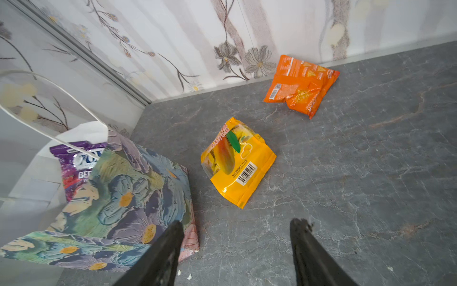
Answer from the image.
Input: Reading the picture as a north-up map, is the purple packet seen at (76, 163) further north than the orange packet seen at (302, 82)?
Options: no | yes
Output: no
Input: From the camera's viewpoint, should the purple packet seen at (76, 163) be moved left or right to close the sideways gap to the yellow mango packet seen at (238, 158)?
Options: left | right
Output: right
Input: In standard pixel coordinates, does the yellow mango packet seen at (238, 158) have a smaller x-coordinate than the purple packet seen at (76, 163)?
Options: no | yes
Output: no
